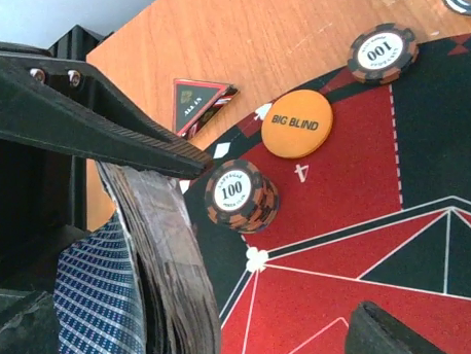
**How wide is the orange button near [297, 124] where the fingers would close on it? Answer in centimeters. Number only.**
4.9

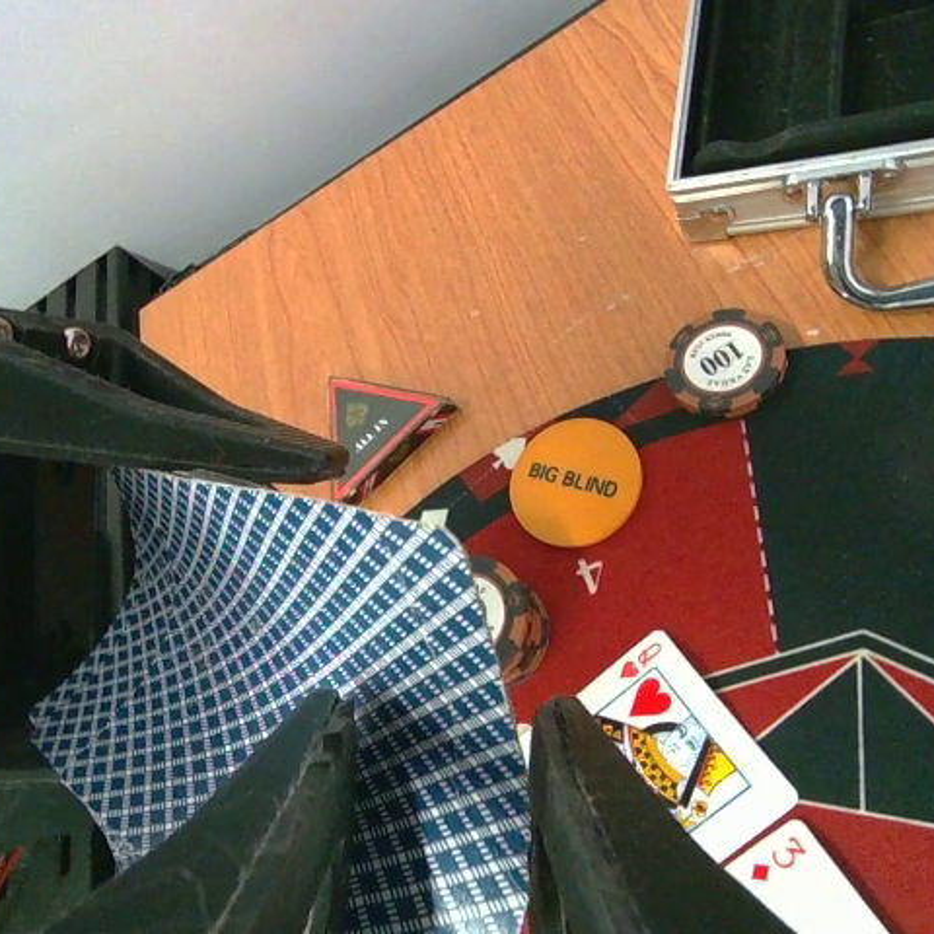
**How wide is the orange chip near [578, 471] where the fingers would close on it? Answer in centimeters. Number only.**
4.8

